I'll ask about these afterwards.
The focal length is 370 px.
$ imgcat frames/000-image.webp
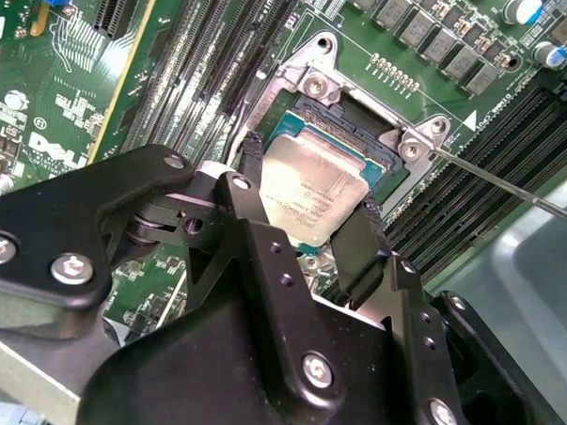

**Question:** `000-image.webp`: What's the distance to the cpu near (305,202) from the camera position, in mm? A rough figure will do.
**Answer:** About 146 millimetres.

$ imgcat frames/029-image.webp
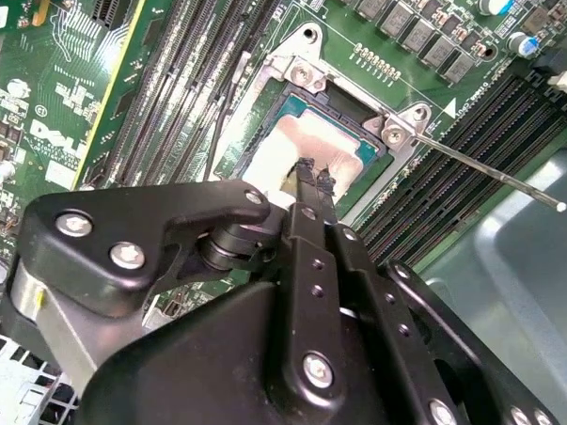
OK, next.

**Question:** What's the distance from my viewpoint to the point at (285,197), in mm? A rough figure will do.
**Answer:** About 135 millimetres.

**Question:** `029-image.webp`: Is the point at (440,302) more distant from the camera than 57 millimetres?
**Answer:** Yes.

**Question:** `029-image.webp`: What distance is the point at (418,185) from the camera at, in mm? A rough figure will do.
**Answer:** About 170 millimetres.

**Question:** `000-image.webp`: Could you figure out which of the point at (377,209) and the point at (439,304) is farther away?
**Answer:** The point at (377,209).

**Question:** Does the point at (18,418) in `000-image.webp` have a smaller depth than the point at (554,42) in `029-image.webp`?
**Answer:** No.

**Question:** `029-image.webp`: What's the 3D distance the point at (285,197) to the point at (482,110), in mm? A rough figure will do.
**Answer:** About 88 millimetres.

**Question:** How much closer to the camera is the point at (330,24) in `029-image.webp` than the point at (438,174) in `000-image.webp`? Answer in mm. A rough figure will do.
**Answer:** 23 millimetres.

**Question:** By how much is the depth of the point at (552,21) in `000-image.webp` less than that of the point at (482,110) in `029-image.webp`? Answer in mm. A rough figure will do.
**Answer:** 22 millimetres.

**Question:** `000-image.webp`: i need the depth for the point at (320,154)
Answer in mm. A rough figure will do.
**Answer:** About 137 millimetres.

